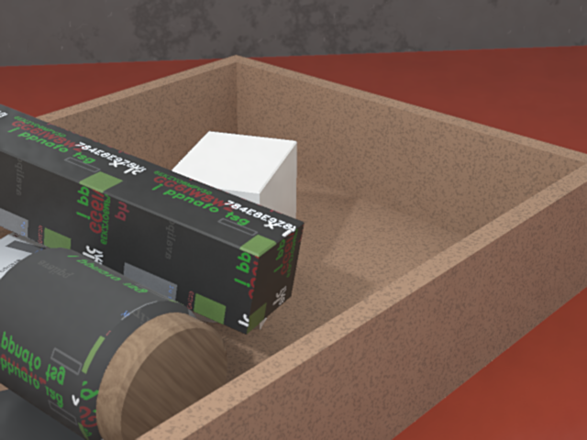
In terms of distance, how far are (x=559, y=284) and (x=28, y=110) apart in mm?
489

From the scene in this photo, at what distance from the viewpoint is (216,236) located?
472mm

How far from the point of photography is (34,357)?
0.446 m

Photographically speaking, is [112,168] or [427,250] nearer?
[112,168]

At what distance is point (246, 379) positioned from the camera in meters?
0.398

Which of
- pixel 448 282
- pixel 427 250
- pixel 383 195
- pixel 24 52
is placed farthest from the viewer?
pixel 24 52

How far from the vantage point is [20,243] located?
561mm

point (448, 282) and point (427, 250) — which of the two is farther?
point (427, 250)

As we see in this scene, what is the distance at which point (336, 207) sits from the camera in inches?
27.76

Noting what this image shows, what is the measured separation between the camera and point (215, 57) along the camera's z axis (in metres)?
1.011

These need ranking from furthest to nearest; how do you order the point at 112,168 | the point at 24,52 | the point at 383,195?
the point at 24,52
the point at 383,195
the point at 112,168

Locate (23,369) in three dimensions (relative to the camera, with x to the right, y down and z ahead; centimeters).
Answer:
(-11.7, 6.5, 45.2)

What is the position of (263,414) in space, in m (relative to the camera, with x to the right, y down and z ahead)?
(-0.011, 0.074, 0.399)

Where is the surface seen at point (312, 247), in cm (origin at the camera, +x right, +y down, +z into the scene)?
(1.2, 1.7, 65.2)

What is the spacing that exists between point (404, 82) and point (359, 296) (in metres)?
0.399

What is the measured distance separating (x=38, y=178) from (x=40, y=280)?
0.222 ft

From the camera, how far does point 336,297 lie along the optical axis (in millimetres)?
597

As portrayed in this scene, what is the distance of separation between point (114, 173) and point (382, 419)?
0.175 m

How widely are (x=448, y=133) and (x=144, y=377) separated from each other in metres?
0.300

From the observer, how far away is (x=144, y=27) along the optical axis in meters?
0.987

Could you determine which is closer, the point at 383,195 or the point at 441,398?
the point at 441,398

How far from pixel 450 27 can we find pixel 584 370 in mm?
563

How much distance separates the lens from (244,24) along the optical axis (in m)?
1.001
